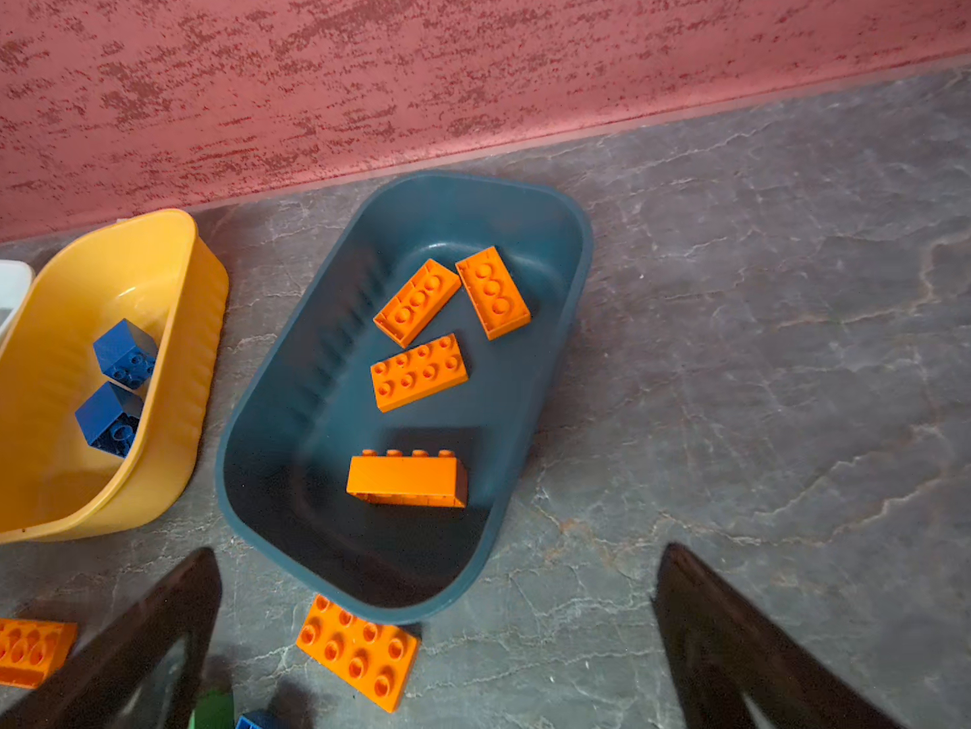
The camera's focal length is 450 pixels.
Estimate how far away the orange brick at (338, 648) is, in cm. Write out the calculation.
Physical size: about 6.3 cm
Edge pixels: (299, 635), (409, 673)
Size in pixels = sqrt((409 - 299)^2 + (673 - 635)^2) = 116 px
Depth = focal length * physical size / size in pixels = 450 * 6.3 / 116 = 24.4 cm
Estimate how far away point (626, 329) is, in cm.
29.1
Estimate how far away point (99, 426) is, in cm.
32.5
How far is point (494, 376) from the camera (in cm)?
29.5
